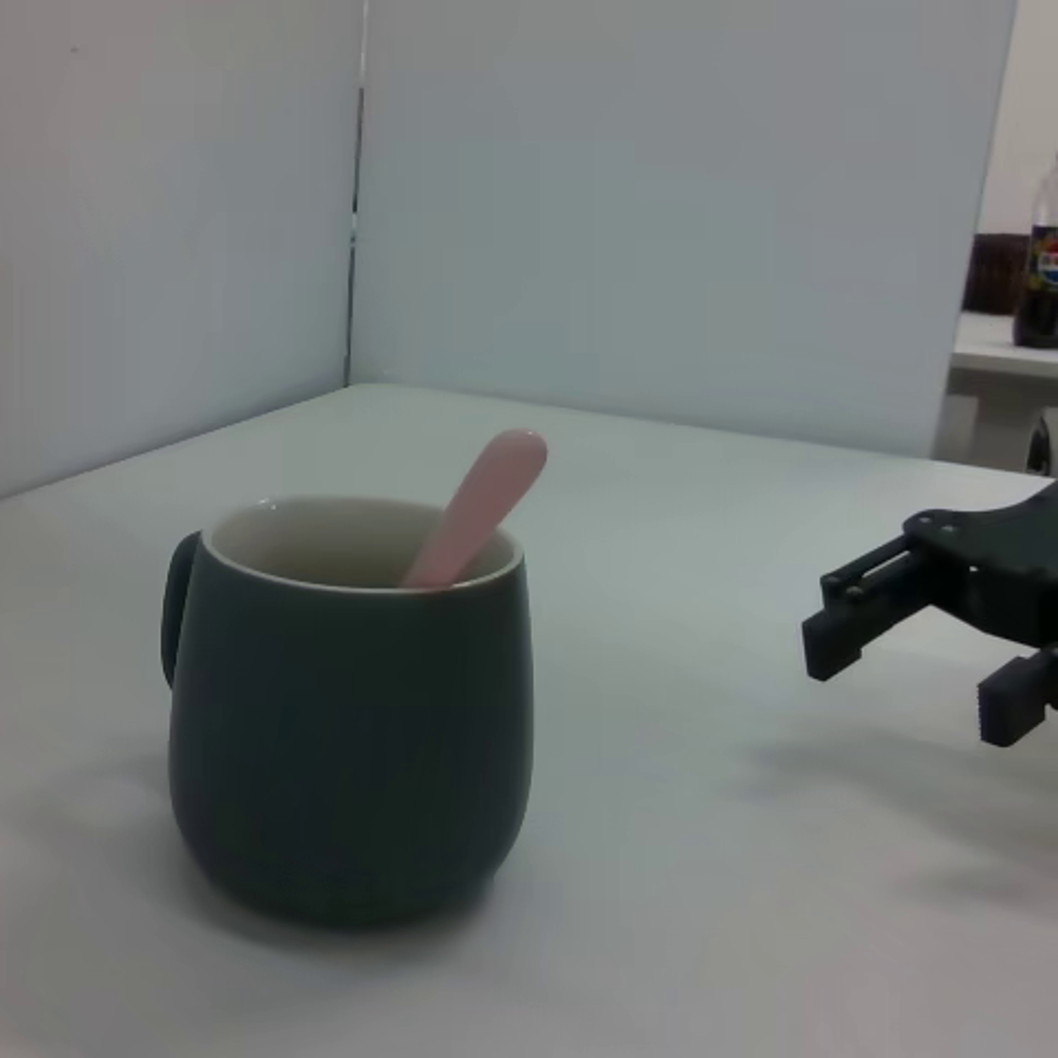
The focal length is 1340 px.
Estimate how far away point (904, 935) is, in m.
0.33
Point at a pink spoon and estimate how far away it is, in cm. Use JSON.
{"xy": [468, 534], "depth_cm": 32.8}
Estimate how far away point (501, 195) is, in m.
0.90
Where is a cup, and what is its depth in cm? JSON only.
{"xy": [349, 761], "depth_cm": 30.5}
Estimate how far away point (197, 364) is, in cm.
80.2
